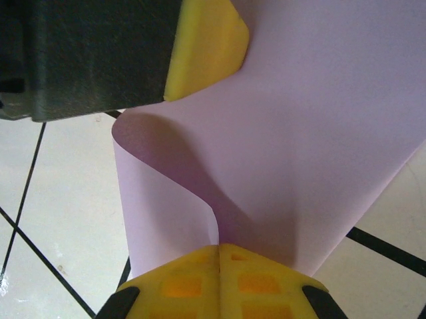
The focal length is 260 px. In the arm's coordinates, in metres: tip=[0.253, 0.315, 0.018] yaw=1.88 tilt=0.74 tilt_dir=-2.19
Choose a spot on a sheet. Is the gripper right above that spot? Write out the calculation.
Sheet: pixel (320, 133)
Where the gripper would land: (227, 254)
Error right in the image ≈ 0.036 m
Error up in the image ≈ 0.042 m
Image right, in the arm's axes = (cos(yaw), sin(yaw)) = (cos(1.88), sin(1.88)) = (-0.304, 0.953)
Image up, in the arm's axes = (-sin(yaw), cos(yaw)) = (-0.953, -0.304)
Move = error right * image right + error up * image up = 0.036 * (-0.304, 0.953) + 0.042 * (-0.953, -0.304) = (-0.051, 0.022) m
Goal = tip + move = (0.253, 0.315) + (-0.051, 0.022) = (0.202, 0.337) m
Distance to move = sqrt((-0.051)^2 + 0.022^2) = 0.056 m
Lined up (within 0.02 m)? 0.056 >= 0.02, so no
